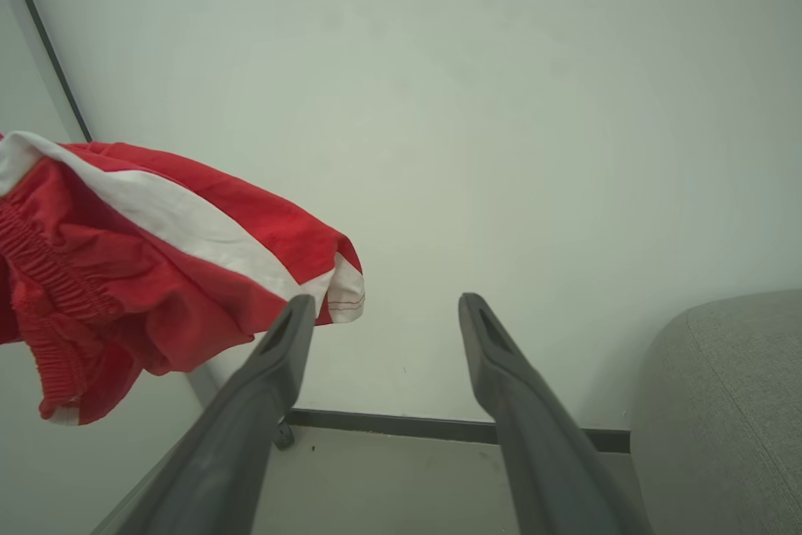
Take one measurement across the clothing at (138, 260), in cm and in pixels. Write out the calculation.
Real span ≈ 14.2 cm
Edges: (112, 407), (158, 151)
Span in pixels = √((158 − 112)² + (407 − 151)²) = 260 px
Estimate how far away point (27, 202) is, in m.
0.143
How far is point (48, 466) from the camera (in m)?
0.585
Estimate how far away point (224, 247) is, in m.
0.176
